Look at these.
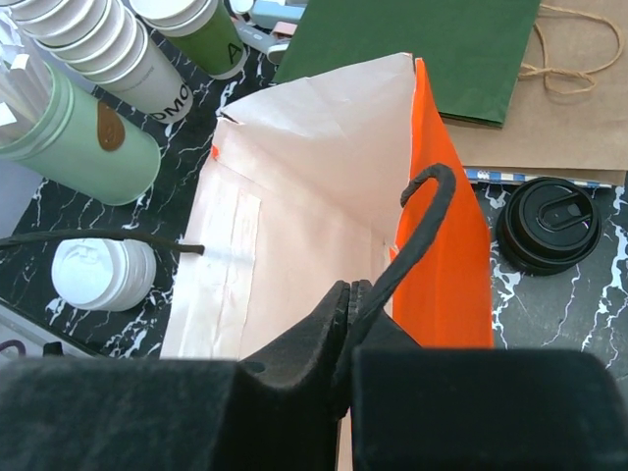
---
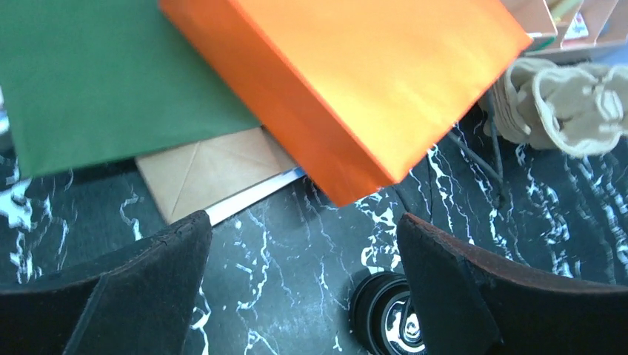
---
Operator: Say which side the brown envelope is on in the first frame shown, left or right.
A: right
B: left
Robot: A: right
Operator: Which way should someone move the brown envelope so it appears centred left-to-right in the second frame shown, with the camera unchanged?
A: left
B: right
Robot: B: right
